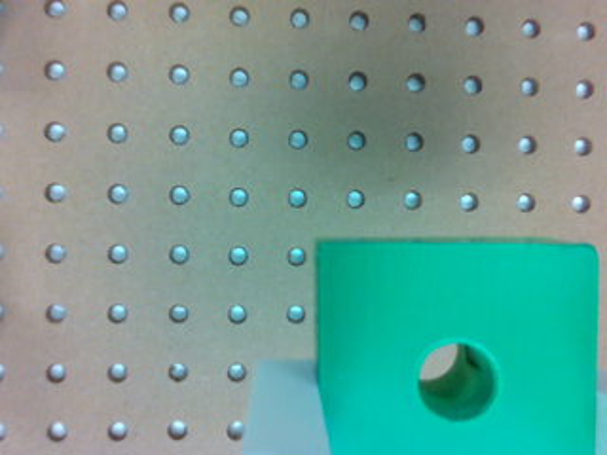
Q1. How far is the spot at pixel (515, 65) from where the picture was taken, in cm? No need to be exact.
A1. I'd estimate 26 centimeters.

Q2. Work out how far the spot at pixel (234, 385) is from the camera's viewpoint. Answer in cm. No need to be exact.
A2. It's about 25 centimeters away.

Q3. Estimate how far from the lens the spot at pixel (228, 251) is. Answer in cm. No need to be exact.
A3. 25 centimeters or so.

